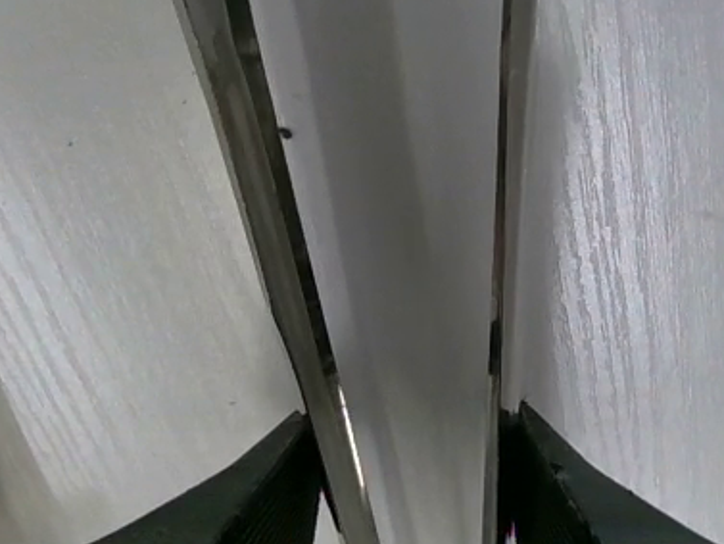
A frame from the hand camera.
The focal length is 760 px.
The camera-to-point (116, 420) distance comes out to 153 mm.
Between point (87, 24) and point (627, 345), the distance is 107 mm.
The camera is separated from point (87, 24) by 124 mm.
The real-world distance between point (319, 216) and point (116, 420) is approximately 60 mm.
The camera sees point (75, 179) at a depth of 134 mm.
